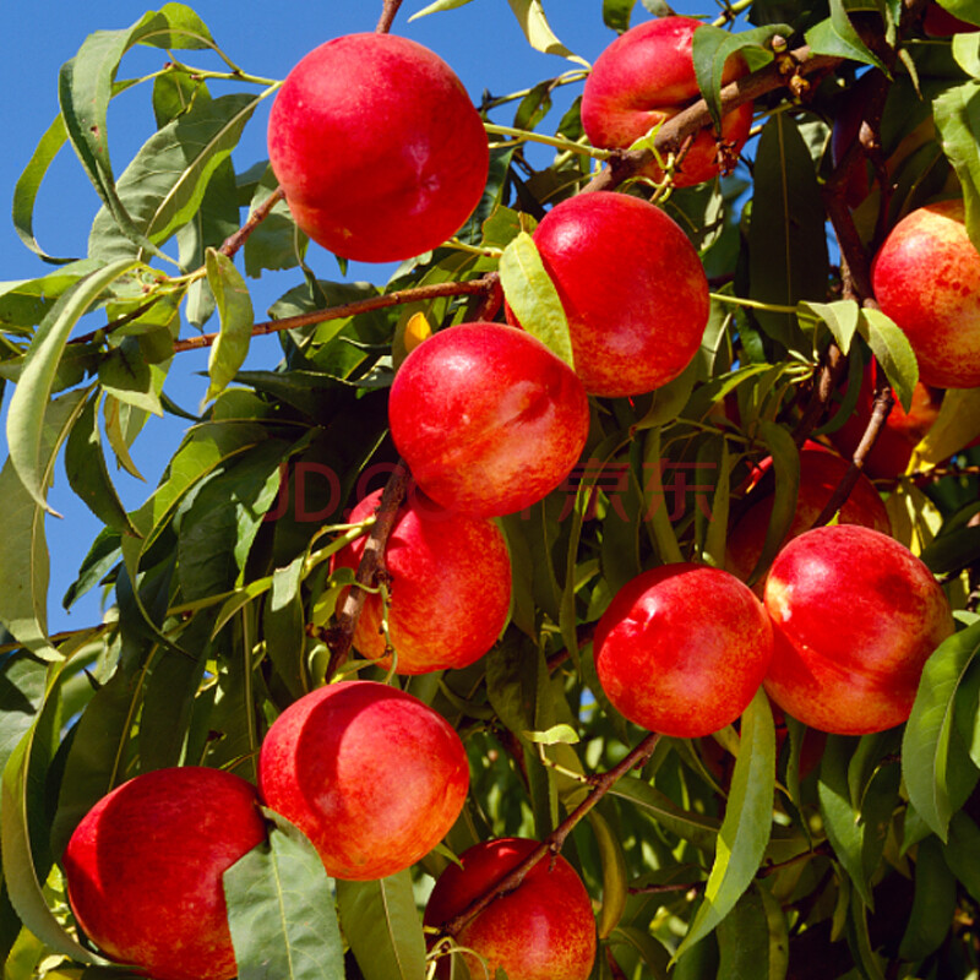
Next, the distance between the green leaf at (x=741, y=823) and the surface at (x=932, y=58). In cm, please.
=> approx 32.9 centimetres
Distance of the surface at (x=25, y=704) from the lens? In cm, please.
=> Maybe 57.9 centimetres.
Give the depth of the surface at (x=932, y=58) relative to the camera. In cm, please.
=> 68.4 centimetres or so.
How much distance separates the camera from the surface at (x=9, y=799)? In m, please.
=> It's 0.516 metres away.
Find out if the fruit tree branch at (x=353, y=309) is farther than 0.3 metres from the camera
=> yes
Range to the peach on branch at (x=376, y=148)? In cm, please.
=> The camera is 51.3 centimetres from the peach on branch at (x=376, y=148).
